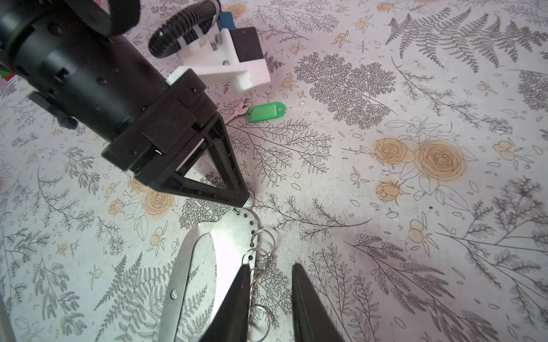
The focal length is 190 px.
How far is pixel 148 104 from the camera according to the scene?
0.115 metres

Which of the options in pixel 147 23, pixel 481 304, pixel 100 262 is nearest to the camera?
pixel 481 304

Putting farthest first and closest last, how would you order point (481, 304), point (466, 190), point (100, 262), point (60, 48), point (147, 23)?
1. point (147, 23)
2. point (100, 262)
3. point (466, 190)
4. point (481, 304)
5. point (60, 48)

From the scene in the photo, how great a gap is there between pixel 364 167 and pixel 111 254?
27.6cm

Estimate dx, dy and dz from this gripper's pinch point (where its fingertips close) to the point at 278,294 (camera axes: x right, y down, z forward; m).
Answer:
(0.007, 0.050, 0.067)

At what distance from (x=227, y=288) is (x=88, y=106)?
159mm

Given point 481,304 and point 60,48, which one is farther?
point 481,304

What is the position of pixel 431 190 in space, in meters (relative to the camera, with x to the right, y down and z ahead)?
(0.141, 0.020, 0.168)

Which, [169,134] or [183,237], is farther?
[183,237]

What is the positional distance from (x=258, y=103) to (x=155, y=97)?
143 millimetres

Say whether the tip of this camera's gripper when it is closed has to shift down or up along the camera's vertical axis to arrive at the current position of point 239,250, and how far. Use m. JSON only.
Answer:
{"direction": "down", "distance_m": 0.023}

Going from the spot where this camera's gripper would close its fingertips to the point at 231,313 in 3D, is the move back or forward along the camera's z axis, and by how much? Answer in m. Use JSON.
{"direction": "back", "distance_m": 0.030}

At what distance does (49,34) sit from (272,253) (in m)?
0.189

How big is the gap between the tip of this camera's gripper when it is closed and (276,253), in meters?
0.083

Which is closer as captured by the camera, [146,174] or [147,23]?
[146,174]

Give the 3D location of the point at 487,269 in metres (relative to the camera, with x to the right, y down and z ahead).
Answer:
(0.160, 0.071, 0.141)

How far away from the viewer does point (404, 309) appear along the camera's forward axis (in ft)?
0.465

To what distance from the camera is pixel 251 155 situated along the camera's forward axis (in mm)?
218

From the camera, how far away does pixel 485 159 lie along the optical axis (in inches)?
6.68

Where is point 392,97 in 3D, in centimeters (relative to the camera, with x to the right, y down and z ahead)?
(13.4, -7.1, 21.1)

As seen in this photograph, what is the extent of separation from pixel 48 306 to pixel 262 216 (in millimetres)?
237

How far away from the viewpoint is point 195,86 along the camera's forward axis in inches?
4.59

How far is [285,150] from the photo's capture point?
0.695ft

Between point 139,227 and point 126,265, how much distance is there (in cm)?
3.5

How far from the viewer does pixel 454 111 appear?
19.1 cm

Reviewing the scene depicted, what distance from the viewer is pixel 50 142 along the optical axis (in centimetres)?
29.9

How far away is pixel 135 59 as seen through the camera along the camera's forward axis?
0.384 ft
